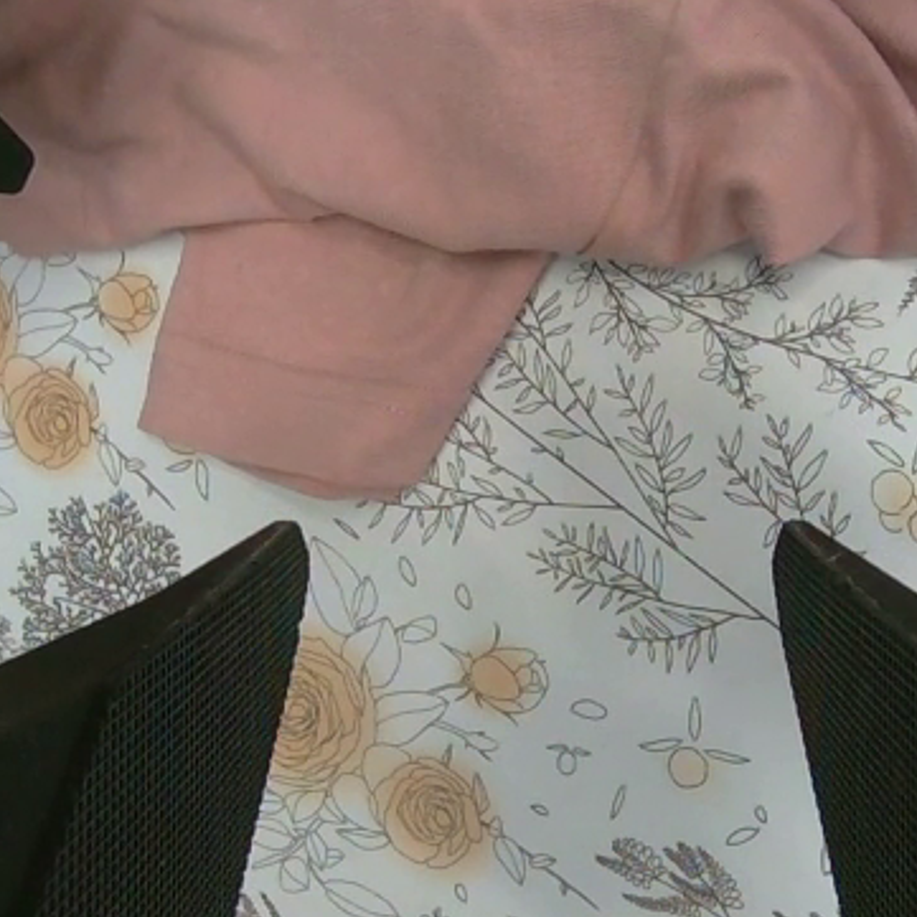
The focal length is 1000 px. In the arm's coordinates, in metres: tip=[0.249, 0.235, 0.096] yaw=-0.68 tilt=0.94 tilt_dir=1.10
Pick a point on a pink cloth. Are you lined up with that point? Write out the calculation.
Pink cloth: at (402, 46)
Where the gripper would land, going straight down: (638, 511)
Offset right in the picture ≈ -0.046 m
Offset up in the picture ≈ 0.101 m
Picture right, in the arm's axes = (cos(yaw), sin(yaw)) = (cos(-0.68), sin(-0.68)) = (0.778, -0.629)
Picture up, in the arm's axes = (-sin(yaw), cos(yaw)) = (0.629, 0.778)
Move = offset right × picture right + offset up × picture up = -0.046 × (0.778, -0.629) + 0.101 × (0.629, 0.778) = (0.028, 0.108) m
Target = tip + move = (0.249, 0.235) + (0.028, 0.108) = (0.277, 0.343) m
Distance to move = √(0.028² + 0.108²) = 0.112 m
Lined up (within 0.02 m)? 0.112 ≥ 0.02, so no
